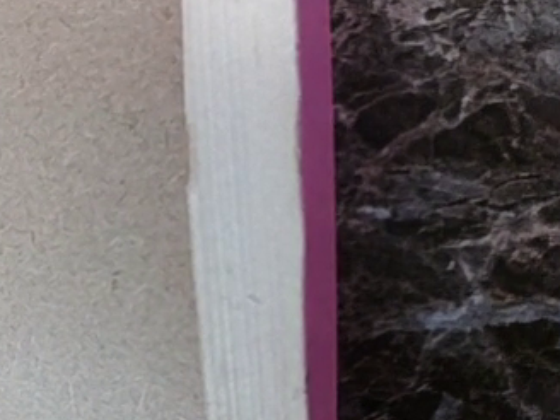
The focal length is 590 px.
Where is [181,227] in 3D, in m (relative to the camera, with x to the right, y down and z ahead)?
(-0.015, 0.003, 0.088)

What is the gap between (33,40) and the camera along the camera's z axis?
8.9 cm

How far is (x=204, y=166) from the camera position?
2.78 inches

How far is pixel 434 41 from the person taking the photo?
78 mm

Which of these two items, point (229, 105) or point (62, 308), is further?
point (62, 308)

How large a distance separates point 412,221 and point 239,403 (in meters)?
0.04

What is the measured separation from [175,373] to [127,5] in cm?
5.9

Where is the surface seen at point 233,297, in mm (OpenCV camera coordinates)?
(-6, 11, 72)

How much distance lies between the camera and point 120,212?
0.293ft

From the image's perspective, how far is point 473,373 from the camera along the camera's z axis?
0.08 m

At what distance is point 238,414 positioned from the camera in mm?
74

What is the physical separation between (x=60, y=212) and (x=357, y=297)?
0.05 meters

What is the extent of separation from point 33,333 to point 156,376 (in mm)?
25

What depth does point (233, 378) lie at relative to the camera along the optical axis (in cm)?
7.3

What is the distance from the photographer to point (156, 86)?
85mm

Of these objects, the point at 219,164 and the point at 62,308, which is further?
the point at 62,308

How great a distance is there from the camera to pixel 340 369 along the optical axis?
3.48 inches

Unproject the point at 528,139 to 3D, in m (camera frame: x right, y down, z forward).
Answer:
(0.034, -0.010, 0.076)

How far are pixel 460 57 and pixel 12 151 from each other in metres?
0.07

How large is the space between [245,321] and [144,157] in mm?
31
